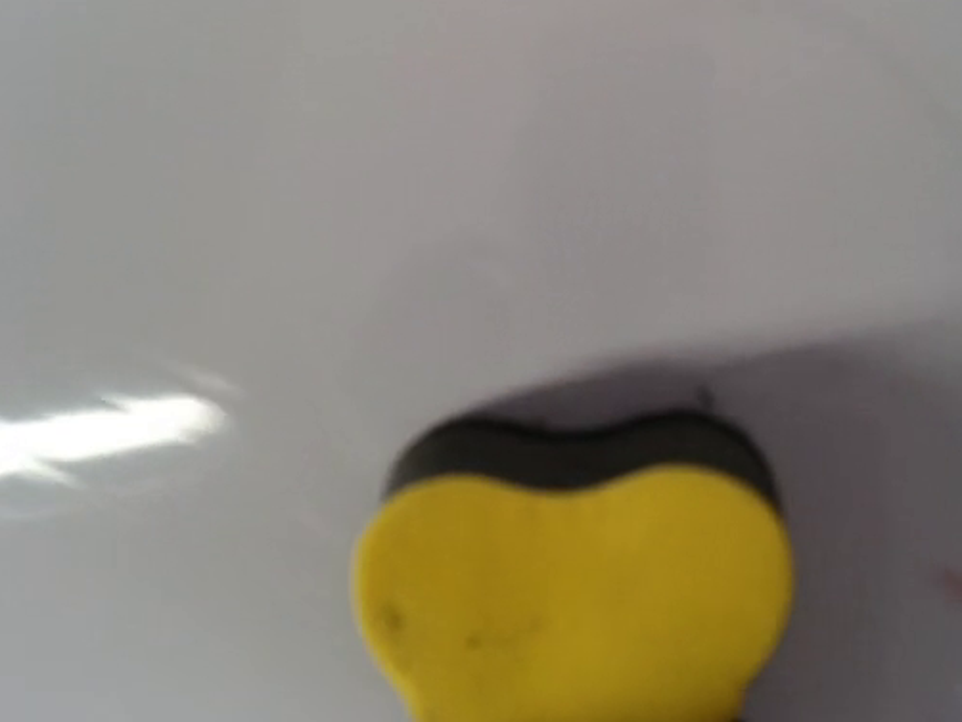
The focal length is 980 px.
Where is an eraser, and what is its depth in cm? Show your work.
Location: (577, 588)
Opposite edges: (355, 564), (792, 564)
Apparent span = 792 - 355 = 437 px
Real span ≈ 3.5 cm
Distance = focal length * real span / apparent span = 980 * 3.5 / 437 = 7.8 cm
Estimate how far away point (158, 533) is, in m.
0.103
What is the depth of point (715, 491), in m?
0.076
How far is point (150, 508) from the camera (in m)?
0.103
